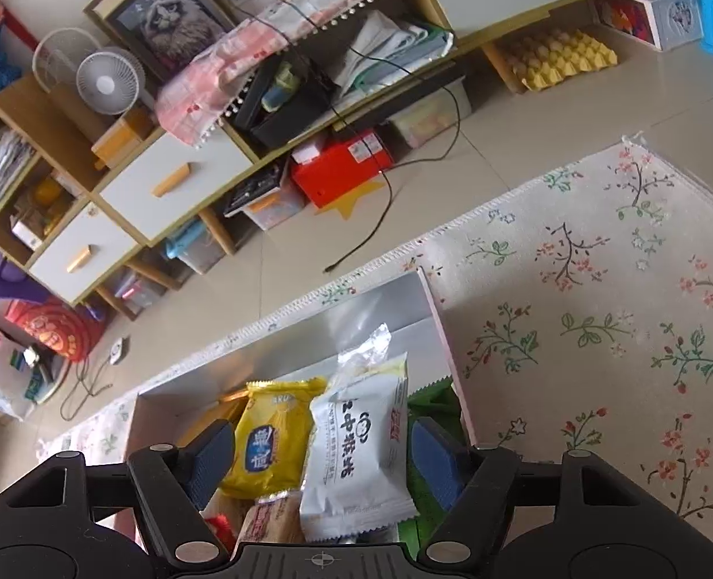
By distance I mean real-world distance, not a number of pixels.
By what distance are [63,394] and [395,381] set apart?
159.3cm

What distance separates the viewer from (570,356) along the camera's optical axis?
0.711 ft

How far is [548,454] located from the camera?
7.49 inches

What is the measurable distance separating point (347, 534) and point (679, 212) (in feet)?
0.921

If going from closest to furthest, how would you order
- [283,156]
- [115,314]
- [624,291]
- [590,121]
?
[624,291] → [590,121] → [283,156] → [115,314]

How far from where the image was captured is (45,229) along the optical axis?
1.010 meters

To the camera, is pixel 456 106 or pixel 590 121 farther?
pixel 456 106

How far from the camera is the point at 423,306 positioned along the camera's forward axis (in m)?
0.273

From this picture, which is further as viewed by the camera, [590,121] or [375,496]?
[590,121]

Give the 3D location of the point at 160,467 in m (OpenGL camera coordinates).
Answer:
(-0.040, -0.037, -0.077)

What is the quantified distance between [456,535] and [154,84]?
1.225 m

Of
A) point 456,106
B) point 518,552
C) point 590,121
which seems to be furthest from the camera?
point 456,106

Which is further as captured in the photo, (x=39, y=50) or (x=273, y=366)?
(x=39, y=50)

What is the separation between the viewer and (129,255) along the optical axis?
1075mm

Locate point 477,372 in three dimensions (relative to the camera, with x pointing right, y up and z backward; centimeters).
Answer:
(7.2, -4.8, -24.2)

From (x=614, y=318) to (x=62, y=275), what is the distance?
133.0cm

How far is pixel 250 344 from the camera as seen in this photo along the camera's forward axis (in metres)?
0.290

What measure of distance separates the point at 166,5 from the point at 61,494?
1.194 meters

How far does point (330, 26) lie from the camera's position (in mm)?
786

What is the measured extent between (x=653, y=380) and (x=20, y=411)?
6.783 ft

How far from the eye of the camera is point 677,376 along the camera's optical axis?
0.174 metres

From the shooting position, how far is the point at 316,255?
3.178 feet

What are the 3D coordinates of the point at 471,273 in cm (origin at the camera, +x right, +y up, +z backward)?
(7.9, 1.2, -28.7)
